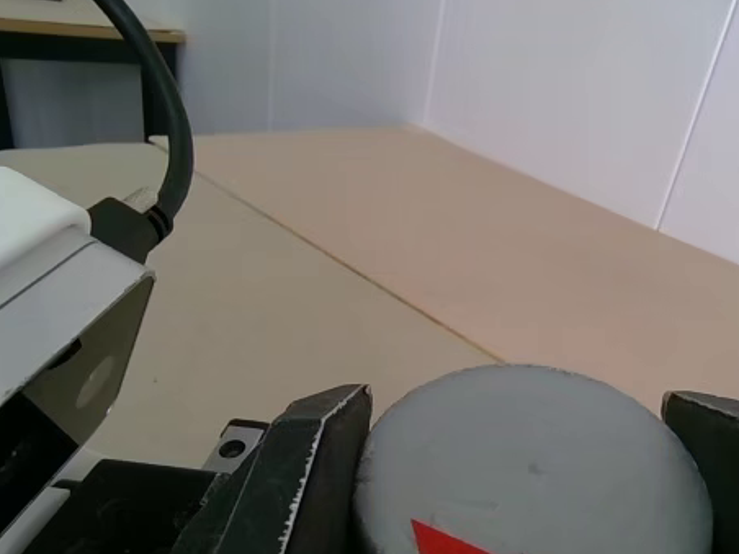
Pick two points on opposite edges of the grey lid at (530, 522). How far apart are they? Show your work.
Actual size ≈ 4.3 cm
Opposite edges: (358, 522), (710, 522)
Size in the image = 710 − 358 = 352 px
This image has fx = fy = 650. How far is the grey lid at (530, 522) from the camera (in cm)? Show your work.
Distance = focal length × actual size ÷ size in the image = 650 × 4.3 ÷ 352 = 7.9 cm
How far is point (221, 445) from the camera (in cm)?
17.1
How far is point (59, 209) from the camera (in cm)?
9.5
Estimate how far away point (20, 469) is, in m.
0.105
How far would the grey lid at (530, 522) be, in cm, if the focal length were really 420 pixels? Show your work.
Distance = focal length × actual size ÷ size in the image = 420 × 4.3 ÷ 352 = 5.1 cm
